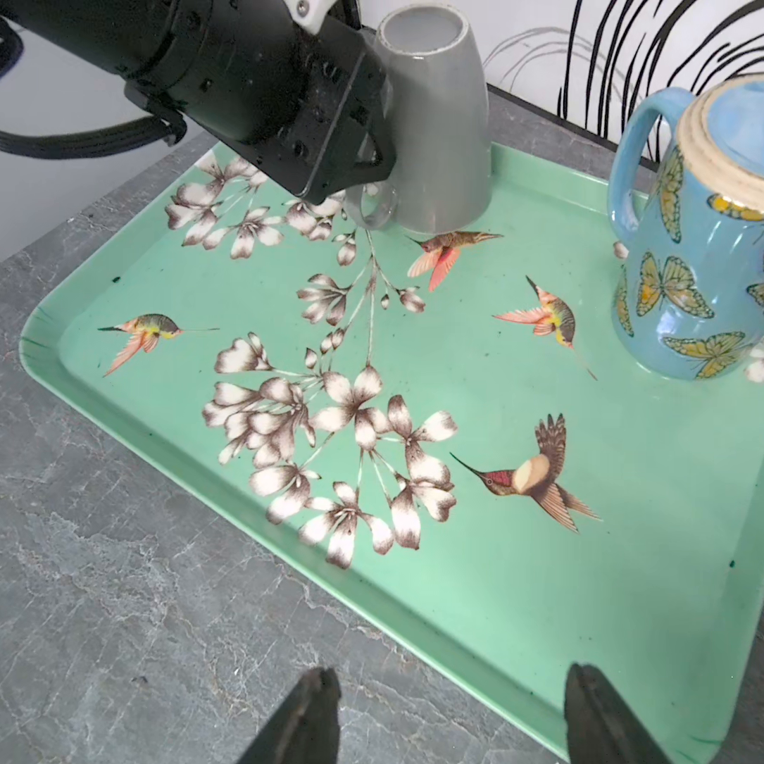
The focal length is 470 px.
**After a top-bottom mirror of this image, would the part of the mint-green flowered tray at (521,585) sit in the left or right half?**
right

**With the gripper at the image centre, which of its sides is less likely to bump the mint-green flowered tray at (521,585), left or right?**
left

